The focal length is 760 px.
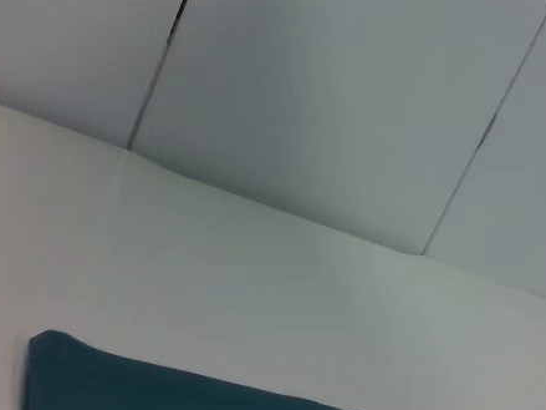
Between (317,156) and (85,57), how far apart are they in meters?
0.284

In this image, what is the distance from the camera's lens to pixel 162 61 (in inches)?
31.99

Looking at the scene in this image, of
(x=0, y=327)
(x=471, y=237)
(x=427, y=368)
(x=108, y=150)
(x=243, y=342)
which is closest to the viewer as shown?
(x=0, y=327)

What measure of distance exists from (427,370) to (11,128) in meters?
0.454

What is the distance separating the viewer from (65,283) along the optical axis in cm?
51.7

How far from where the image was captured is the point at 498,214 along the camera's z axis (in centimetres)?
97.7

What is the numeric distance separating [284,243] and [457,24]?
324 millimetres

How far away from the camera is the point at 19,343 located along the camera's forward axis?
43.3 centimetres

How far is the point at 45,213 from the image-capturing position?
0.606m

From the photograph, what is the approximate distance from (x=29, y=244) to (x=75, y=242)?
1.70 inches

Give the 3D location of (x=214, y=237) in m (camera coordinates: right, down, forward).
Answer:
(-0.055, 0.031, 0.719)

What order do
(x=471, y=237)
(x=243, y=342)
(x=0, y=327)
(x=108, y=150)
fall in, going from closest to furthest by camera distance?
(x=0, y=327) < (x=243, y=342) < (x=108, y=150) < (x=471, y=237)

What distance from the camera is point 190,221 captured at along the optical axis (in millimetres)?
732

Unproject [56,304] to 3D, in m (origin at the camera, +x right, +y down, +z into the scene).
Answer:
(-0.138, 0.063, 0.487)

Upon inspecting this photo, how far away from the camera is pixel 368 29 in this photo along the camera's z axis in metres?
0.842

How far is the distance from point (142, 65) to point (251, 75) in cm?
11.9

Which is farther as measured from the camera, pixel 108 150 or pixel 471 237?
pixel 471 237

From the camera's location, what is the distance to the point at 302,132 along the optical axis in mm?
874

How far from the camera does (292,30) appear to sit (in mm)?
825

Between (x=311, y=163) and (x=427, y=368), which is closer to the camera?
(x=427, y=368)

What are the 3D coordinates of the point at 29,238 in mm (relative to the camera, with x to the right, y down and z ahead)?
(-177, 24, 555)

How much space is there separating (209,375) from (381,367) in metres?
0.180

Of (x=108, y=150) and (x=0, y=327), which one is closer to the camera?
(x=0, y=327)
